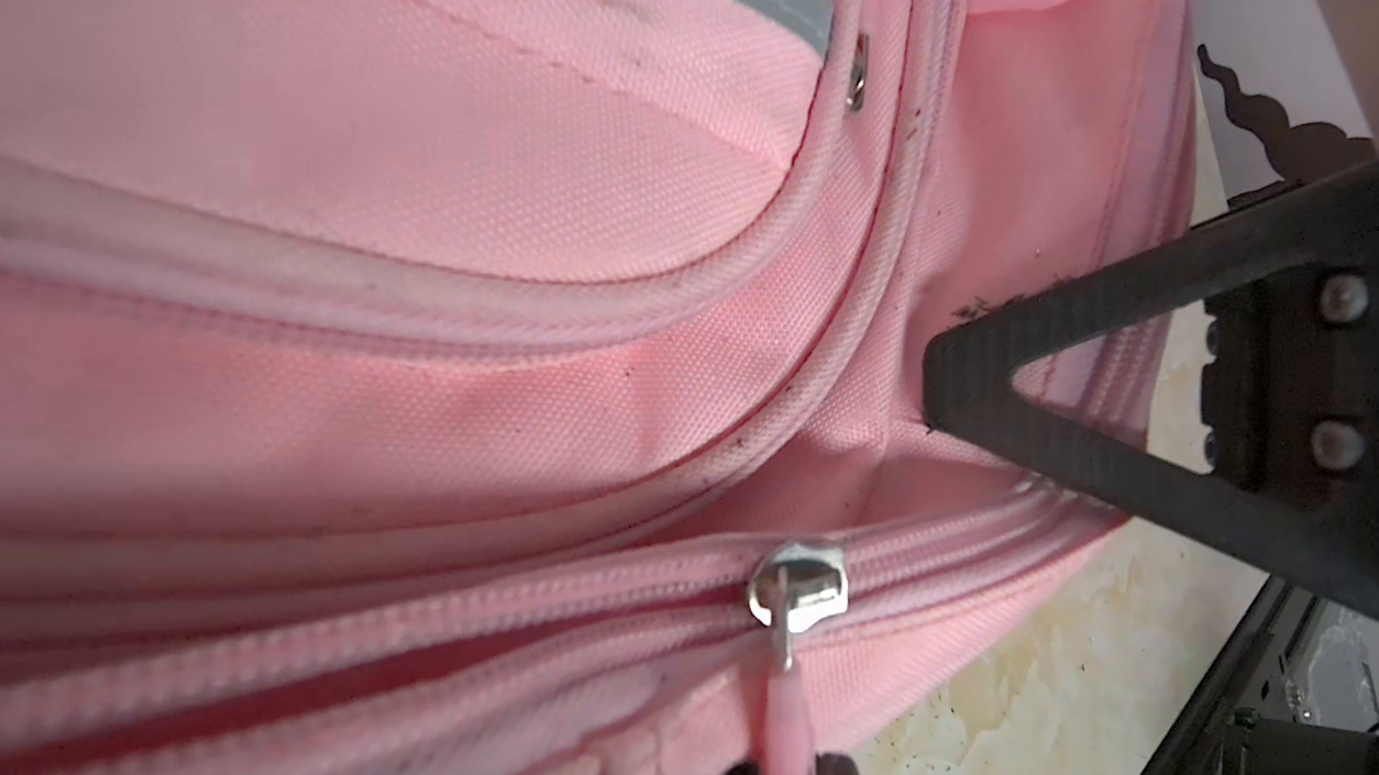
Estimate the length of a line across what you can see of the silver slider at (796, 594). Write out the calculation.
Physical span ≈ 1.4 cm
Edge pixels: (766, 626), (841, 548)
Span in the image = √((841 − 766)² + (626 − 548)²) = 108 px
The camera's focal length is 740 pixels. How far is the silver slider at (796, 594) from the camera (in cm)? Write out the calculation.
Distance from the camera = focal length × physical span ÷ span in the image = 740 × 1.4 ÷ 108 = 9.6 cm
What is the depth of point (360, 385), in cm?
7.8
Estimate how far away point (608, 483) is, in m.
0.10
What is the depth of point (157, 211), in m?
0.07
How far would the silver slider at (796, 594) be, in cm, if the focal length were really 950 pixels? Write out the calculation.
Distance from the camera = focal length × physical span ÷ span in the image = 950 × 1.4 ÷ 108 = 12.3 cm
